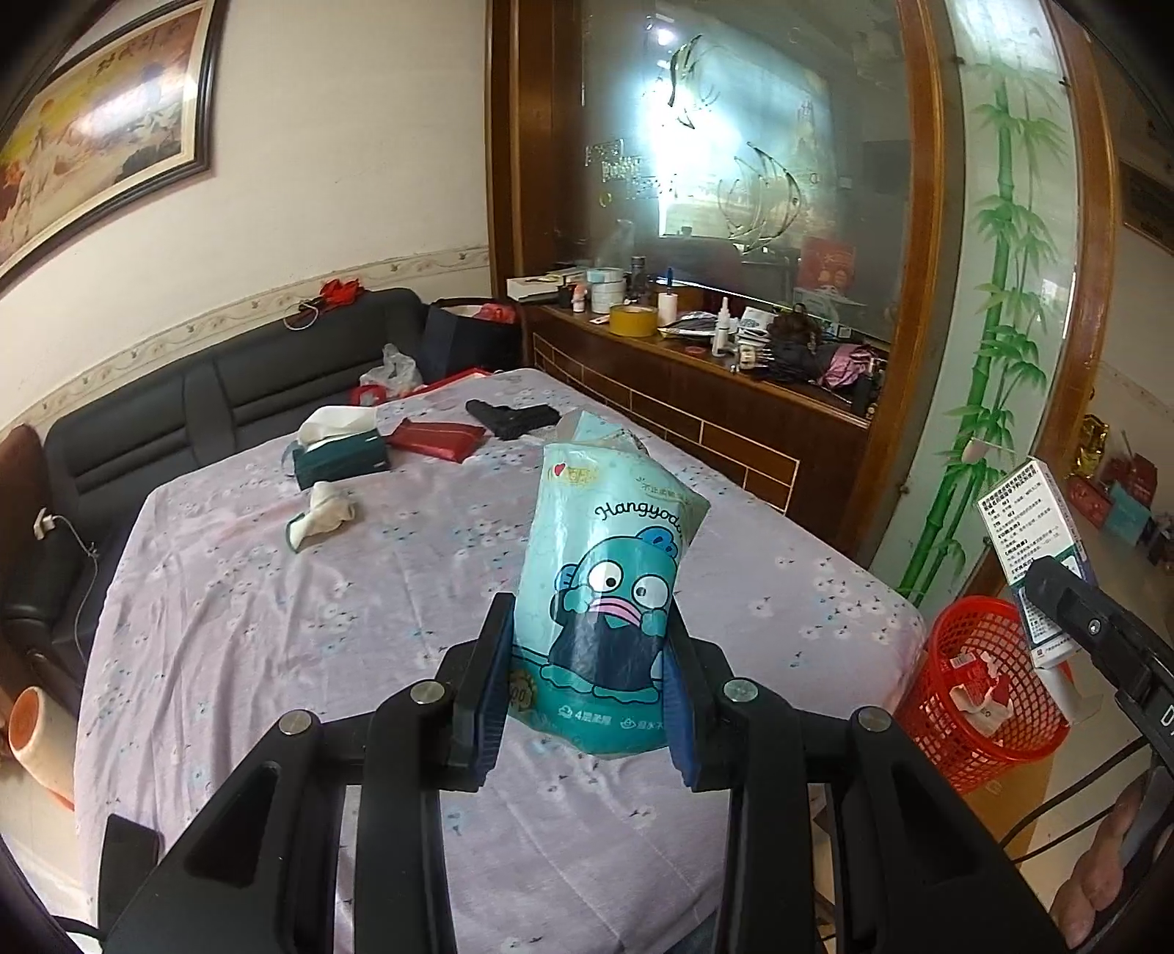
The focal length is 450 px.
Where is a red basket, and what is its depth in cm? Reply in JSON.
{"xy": [939, 720], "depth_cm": 26.3}
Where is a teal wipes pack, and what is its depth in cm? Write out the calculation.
Location: (613, 531)
Endpoints: (522, 570), (672, 598)
Size in pixels = √((672 - 522)² + (598 - 570)²) = 153 px
True size ≈ 3.6 cm
Depth = focal length × true size / size in pixels = 450 × 3.6 / 153 = 10.6 cm
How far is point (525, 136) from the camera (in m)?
1.115
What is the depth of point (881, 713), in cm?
6.3
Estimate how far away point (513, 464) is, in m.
0.638
